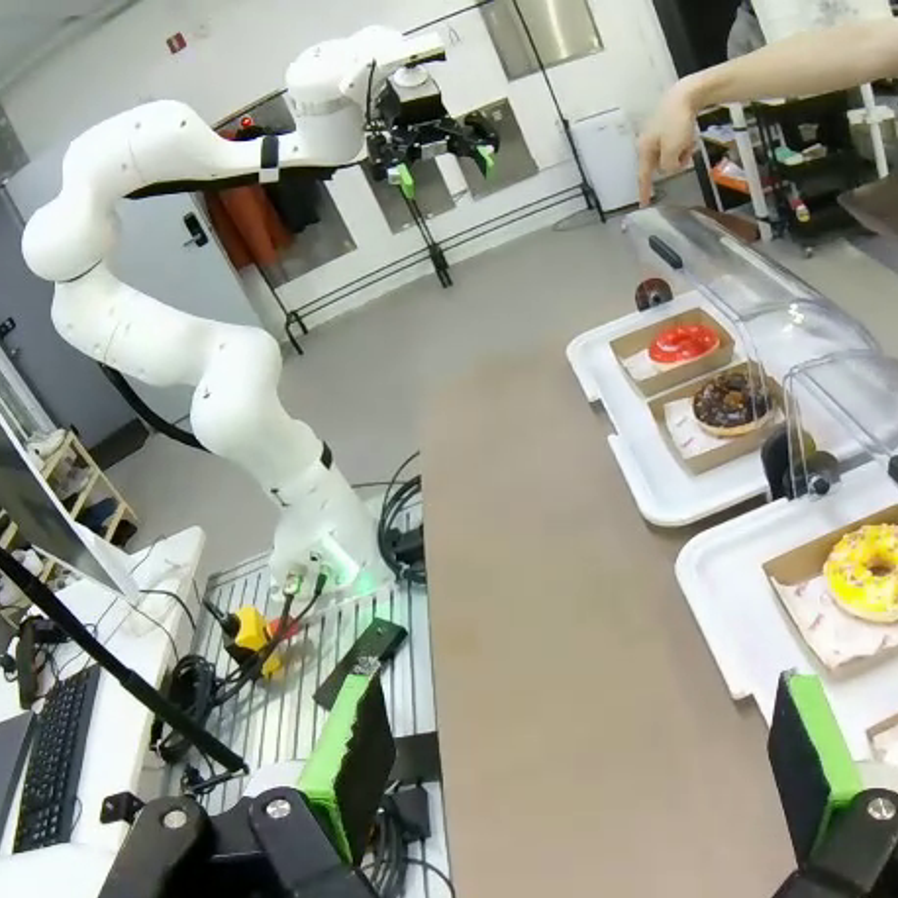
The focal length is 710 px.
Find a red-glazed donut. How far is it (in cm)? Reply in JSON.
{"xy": [679, 344], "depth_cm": 90.7}
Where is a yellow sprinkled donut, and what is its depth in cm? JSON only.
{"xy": [883, 567], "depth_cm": 55.9}
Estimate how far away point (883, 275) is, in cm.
259.7
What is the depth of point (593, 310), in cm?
309.0
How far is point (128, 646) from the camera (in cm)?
104.3
